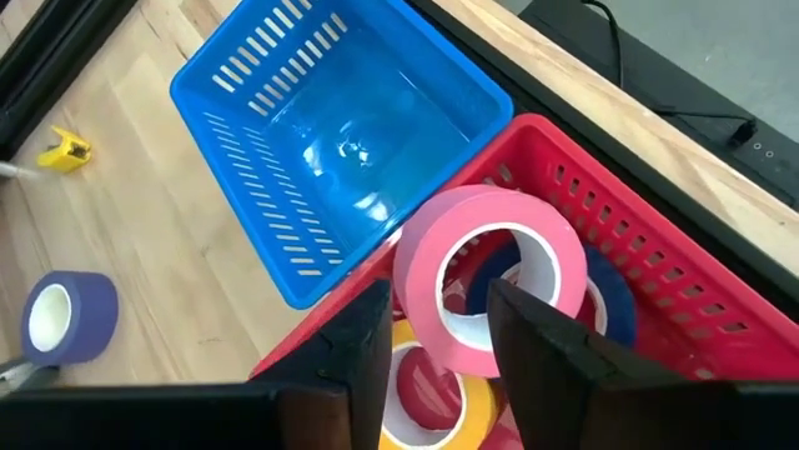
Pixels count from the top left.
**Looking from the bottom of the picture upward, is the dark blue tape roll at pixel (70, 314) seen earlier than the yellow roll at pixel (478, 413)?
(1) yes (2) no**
(2) no

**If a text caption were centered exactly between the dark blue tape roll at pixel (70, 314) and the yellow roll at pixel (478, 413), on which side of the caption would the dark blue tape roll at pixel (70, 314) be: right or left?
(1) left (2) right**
(1) left

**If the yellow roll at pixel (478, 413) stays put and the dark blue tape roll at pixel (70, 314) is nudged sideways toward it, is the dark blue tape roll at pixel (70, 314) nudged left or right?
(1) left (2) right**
(2) right

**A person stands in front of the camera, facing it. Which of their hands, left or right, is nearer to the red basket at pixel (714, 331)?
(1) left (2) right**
(1) left

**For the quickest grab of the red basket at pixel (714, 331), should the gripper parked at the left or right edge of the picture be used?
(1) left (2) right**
(2) right

